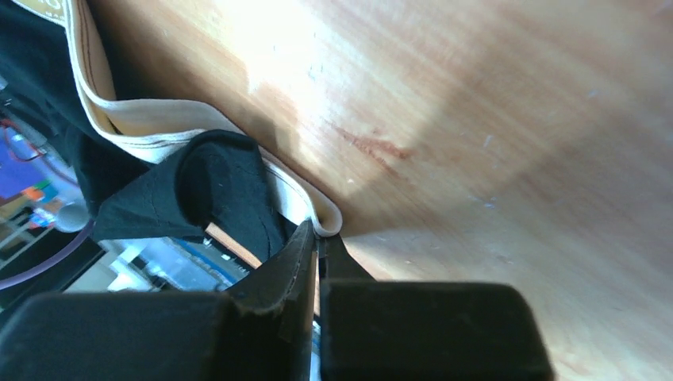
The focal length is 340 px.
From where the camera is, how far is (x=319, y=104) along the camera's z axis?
0.316 ft

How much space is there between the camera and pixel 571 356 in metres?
0.118

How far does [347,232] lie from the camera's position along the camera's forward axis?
143 mm

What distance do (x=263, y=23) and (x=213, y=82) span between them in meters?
0.040

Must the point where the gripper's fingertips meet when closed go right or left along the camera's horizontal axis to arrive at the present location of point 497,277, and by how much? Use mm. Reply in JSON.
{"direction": "right", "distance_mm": 59}

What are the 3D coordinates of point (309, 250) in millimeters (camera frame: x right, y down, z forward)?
(-8, 20, 110)

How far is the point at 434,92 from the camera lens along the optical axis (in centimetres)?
7.4

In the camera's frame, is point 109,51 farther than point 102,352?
Yes

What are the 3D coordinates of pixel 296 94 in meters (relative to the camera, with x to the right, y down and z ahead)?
(-0.011, -0.027, 0.098)

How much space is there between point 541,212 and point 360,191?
5.4cm

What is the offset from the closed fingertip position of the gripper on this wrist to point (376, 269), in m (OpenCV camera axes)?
(0.026, 0.018, 0.004)

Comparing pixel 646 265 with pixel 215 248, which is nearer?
pixel 646 265

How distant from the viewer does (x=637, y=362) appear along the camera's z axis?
0.332ft

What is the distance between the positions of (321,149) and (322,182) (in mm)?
18

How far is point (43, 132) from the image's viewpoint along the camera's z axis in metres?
0.321

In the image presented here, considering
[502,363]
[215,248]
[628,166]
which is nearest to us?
[502,363]

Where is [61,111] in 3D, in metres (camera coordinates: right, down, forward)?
(-0.122, -0.035, 0.152)

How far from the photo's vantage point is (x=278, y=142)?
12.2 cm

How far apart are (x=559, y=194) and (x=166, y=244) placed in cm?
43.3

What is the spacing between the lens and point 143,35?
119 mm

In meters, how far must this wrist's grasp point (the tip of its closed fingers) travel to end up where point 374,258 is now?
0.027

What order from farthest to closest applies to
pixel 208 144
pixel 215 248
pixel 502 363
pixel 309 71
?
1. pixel 215 248
2. pixel 208 144
3. pixel 309 71
4. pixel 502 363

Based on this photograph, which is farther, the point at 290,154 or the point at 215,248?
the point at 215,248

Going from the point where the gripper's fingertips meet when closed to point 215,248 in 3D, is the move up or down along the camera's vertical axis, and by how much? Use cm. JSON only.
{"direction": "down", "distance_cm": 3.7}

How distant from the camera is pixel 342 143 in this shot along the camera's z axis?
0.338 ft

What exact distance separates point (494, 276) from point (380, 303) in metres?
0.092

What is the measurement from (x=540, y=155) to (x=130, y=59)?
5.89 inches
